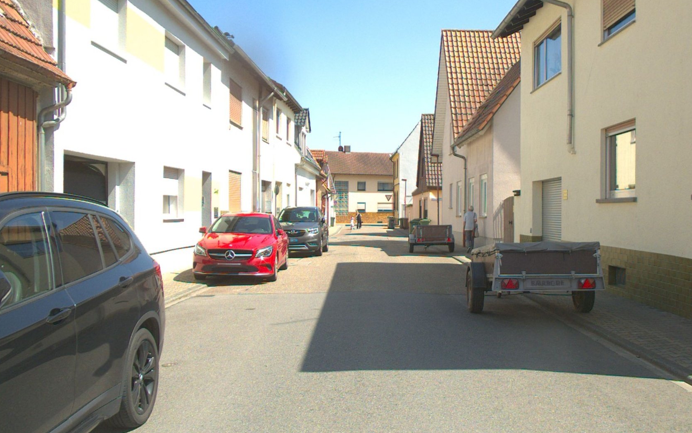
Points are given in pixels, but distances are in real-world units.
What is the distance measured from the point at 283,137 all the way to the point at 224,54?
12981 mm

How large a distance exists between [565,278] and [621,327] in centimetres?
92

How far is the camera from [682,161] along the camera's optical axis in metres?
9.26

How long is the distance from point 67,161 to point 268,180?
1597 cm

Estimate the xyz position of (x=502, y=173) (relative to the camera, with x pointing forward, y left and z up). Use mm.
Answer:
(22173, -5264, 1358)

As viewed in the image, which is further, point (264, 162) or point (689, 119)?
point (264, 162)

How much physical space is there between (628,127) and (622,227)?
5.37 ft

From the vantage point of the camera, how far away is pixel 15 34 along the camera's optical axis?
935cm

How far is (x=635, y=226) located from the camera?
10.9 m

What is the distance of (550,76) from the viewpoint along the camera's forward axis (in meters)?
16.9

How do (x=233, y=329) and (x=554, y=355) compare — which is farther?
(x=233, y=329)

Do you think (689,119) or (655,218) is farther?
(655,218)

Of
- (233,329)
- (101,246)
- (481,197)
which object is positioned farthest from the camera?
(481,197)

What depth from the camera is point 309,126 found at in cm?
3961

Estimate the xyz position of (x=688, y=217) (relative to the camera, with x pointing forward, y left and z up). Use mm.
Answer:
(9112, -4770, -14)

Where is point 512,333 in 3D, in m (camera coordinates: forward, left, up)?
(8.40, -2.10, -1.41)

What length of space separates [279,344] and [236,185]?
15.5 meters

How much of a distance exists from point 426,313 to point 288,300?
2.59 meters

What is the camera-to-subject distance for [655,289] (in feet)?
33.4

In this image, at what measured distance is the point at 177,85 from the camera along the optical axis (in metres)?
16.5

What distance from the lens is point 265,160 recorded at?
2778 centimetres

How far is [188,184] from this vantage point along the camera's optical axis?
16.8 metres

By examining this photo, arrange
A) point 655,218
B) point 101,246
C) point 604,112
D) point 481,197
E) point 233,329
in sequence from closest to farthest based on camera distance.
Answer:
point 101,246, point 233,329, point 655,218, point 604,112, point 481,197
